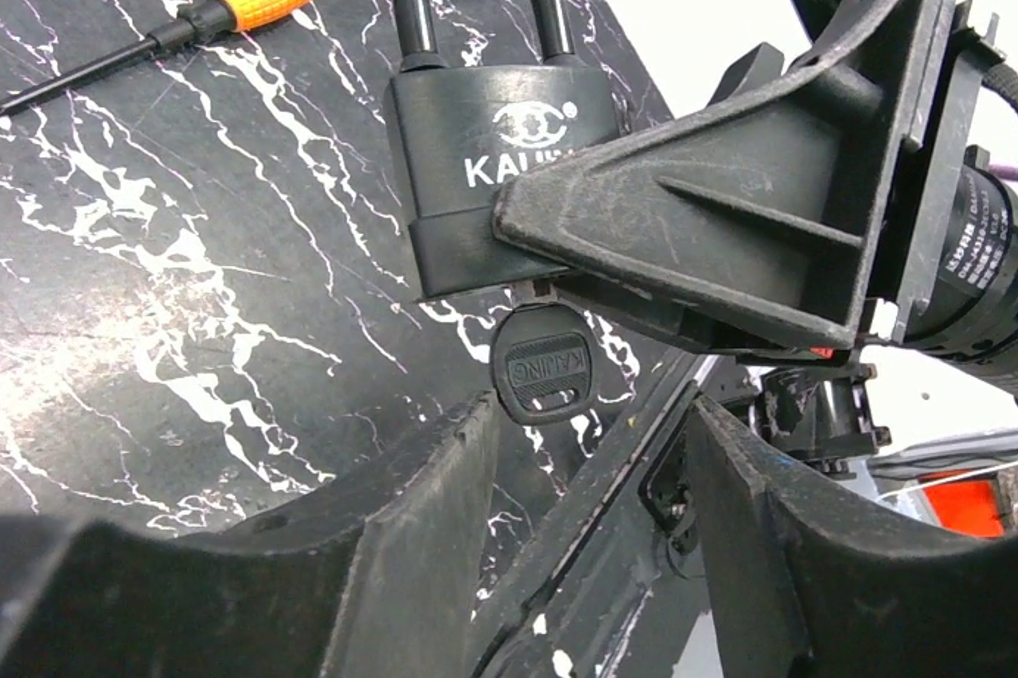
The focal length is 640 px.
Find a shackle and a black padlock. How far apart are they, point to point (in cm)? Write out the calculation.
Shackle: pixel (414, 15), depth ~ 13.8 cm
Black padlock: pixel (483, 122), depth ~ 13.3 cm
Difference in the image plane ~ 3.0 cm
Depth difference = 13.8 - 13.3 = 0.5 cm
Distance = sqrt(difference in the image plane**2 + depth difference**2) = sqrt(3.0**2 + 0.5**2) = 3.0 cm
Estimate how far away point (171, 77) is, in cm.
31.5
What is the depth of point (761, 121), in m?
0.150
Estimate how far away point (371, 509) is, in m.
0.080
